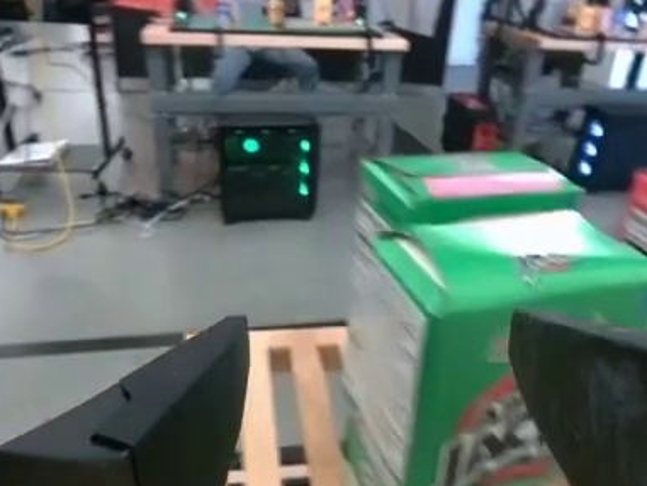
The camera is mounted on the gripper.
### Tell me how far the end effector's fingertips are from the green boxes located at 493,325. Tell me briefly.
4.8 cm in a straight line.

